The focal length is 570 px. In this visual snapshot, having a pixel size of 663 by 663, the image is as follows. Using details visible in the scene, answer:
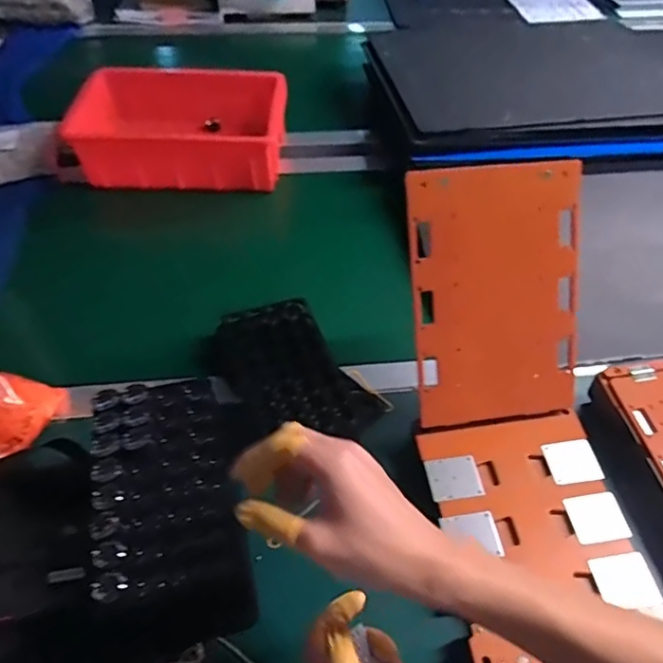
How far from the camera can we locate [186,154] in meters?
0.86

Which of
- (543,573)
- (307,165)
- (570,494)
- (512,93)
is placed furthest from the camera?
(512,93)

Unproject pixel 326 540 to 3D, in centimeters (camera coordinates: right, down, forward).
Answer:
(-0.2, 12.4, 32.2)

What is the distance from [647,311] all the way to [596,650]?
1.812 ft

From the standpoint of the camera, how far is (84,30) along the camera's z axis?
4.052 ft

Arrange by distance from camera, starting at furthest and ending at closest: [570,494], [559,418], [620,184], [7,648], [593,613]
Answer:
[620,184] → [559,418] → [570,494] → [7,648] → [593,613]

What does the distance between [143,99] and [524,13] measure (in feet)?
2.75

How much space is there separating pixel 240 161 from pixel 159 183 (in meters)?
0.12

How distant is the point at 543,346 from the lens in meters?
0.54

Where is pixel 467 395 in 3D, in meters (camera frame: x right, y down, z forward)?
(0.134, 0.064, 0.543)

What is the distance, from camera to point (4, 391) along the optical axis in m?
0.56

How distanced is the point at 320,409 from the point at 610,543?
296 mm

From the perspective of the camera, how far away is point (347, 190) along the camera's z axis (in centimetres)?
86.3

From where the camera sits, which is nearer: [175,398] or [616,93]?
[175,398]

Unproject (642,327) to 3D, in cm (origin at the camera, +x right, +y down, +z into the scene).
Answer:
(41.8, -0.4, 73.7)

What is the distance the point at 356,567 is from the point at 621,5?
1476 millimetres

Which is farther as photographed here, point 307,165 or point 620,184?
point 307,165

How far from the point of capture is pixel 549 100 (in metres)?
1.12

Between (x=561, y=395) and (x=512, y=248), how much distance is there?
0.523ft

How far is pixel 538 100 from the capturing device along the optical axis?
1.13 meters

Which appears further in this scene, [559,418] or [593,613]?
[559,418]

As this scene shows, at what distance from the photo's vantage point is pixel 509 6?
135.1 centimetres

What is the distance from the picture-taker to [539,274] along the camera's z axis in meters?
0.53
